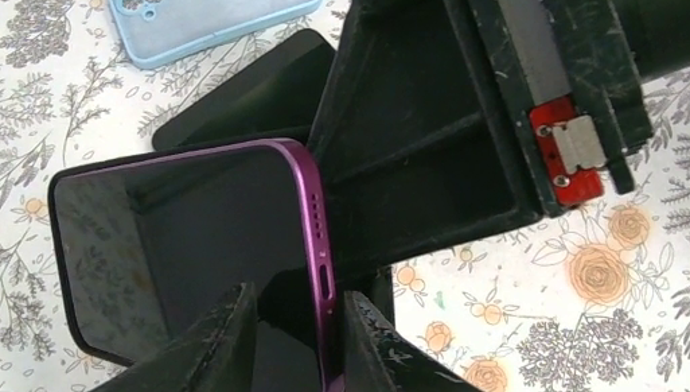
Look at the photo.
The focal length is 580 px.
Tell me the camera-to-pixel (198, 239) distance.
approximately 16.2 centimetres
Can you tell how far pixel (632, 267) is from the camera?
approximately 39.7 centimetres
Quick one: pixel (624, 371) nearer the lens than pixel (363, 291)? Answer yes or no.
no
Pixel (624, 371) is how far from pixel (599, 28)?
approximately 33.3 centimetres
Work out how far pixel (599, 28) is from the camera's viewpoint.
approximately 10.4 centimetres
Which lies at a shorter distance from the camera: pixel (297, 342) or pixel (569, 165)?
pixel (569, 165)
